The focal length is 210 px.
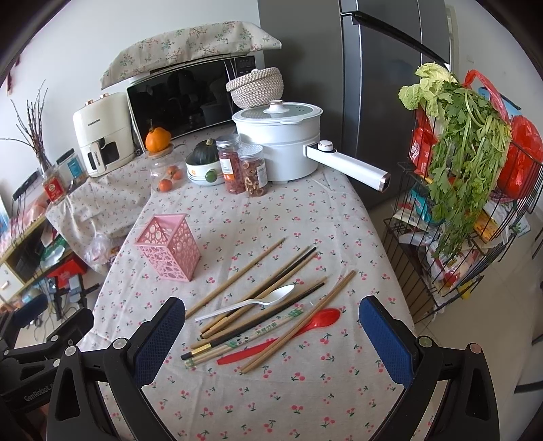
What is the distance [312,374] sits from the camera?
8.78 inches

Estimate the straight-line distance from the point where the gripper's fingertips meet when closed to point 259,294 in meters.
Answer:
0.195

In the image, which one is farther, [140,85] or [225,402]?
[140,85]

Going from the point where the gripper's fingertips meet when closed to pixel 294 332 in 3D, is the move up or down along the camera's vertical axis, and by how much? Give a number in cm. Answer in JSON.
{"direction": "down", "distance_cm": 9.3}

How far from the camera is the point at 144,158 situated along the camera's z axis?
2.029ft

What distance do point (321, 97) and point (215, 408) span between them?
33.98 inches

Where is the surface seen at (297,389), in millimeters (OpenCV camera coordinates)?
(30, 187, 210)

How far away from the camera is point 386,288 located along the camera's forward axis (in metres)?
0.297

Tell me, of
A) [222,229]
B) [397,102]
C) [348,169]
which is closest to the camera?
[348,169]

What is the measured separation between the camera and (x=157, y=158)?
0.507m

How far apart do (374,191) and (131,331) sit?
3.053 ft

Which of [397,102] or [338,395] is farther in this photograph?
[397,102]

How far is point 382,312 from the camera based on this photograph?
3.36 inches

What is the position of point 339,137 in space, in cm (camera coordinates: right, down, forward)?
(22.8, -35.2, 64.0)

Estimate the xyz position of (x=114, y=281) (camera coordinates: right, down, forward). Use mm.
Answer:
(-348, 92, 356)

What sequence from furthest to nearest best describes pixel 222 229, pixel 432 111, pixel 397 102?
pixel 397 102 > pixel 222 229 > pixel 432 111

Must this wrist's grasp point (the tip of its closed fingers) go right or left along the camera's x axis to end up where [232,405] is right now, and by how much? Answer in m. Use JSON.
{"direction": "left", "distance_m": 0.052}

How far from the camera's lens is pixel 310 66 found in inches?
21.86

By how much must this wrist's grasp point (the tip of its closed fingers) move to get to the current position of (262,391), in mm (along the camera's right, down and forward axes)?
(-15, 156, 83)

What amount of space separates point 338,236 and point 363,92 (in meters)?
0.453

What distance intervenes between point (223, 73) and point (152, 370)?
77.4 centimetres

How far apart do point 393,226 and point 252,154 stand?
43.0cm

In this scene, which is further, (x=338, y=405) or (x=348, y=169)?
(x=348, y=169)

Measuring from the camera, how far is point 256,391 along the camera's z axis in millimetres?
212

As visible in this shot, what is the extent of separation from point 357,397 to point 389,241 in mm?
467

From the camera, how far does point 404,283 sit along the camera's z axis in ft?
1.611

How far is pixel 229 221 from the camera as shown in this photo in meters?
0.454
